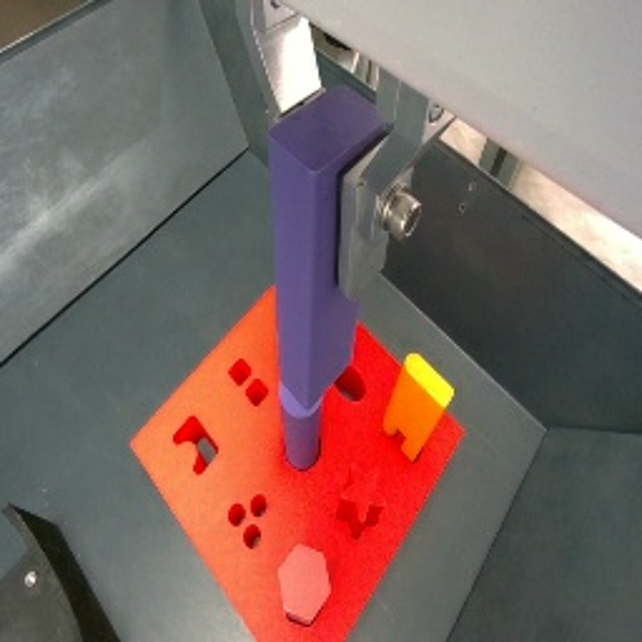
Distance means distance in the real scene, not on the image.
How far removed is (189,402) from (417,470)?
22.6 cm

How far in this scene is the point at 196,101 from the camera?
1.825 feet

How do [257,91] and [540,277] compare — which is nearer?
[540,277]

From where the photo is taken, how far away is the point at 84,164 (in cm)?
48.5

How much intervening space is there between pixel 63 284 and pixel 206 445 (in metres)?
0.242

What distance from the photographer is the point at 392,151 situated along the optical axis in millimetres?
115

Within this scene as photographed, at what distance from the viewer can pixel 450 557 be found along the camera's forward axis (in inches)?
15.00

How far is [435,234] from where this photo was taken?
0.441 metres

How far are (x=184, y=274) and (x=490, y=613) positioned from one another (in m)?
0.436

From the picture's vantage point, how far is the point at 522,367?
0.425 metres

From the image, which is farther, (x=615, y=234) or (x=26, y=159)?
(x=26, y=159)

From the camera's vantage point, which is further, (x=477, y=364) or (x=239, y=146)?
(x=239, y=146)

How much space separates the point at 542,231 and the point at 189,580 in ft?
1.352

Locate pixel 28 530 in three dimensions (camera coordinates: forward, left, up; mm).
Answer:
(328, 241, -133)

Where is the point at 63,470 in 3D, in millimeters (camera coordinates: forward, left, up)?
(408, 263, -118)

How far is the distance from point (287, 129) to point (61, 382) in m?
0.434

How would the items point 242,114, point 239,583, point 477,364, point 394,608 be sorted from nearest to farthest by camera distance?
point 239,583 < point 394,608 < point 477,364 < point 242,114

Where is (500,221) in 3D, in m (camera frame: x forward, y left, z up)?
(0.383, -0.183, 0.073)

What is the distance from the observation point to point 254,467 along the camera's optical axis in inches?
14.33

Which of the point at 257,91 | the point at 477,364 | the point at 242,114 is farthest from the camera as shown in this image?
the point at 242,114

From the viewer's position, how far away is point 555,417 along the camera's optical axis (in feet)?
1.386

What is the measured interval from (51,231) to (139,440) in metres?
0.244

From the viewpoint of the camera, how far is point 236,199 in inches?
22.11
